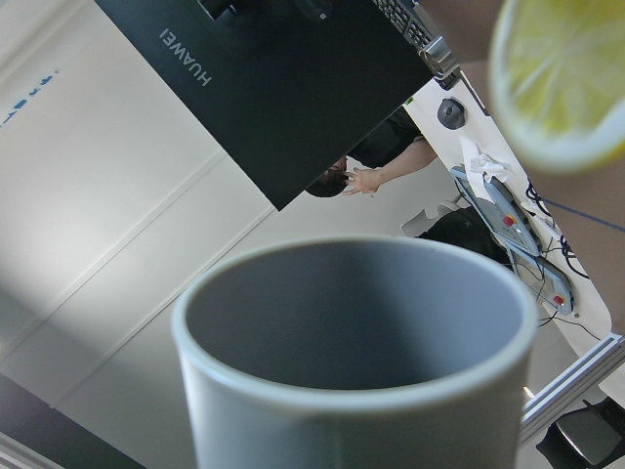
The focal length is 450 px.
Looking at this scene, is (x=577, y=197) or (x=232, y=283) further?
(x=577, y=197)

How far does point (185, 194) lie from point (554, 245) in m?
2.043

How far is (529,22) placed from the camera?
1.580 ft

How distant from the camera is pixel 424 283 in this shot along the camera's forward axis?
0.133m

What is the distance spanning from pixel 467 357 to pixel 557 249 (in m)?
1.236

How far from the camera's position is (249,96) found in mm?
693

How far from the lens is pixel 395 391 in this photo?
7.6 centimetres

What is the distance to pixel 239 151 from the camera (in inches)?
27.30

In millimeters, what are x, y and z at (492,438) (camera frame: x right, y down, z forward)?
(33, 38, 83)

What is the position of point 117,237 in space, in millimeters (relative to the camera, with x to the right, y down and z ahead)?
(-1165, 29, 2682)

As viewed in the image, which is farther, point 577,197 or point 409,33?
point 409,33

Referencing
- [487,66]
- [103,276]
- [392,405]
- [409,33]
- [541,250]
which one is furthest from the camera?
[103,276]

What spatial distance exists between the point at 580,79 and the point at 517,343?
49.4cm

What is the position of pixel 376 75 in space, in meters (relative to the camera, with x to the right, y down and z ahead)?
(0.096, -0.240, 0.689)

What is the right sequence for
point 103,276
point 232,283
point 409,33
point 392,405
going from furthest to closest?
point 103,276 > point 409,33 > point 232,283 > point 392,405

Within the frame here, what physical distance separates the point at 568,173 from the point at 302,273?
638 millimetres

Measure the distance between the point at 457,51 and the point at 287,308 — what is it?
24.82 inches

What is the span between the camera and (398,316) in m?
0.140

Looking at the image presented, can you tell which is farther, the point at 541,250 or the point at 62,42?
the point at 62,42

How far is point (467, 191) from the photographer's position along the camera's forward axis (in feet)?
4.481

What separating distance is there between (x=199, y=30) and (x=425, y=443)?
737mm

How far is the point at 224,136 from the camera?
2.278ft

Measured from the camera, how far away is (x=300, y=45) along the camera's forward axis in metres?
0.690
